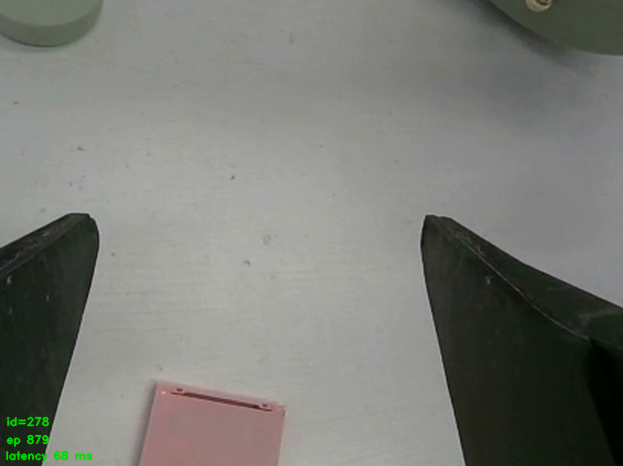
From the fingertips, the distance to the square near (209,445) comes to 0.215 m.
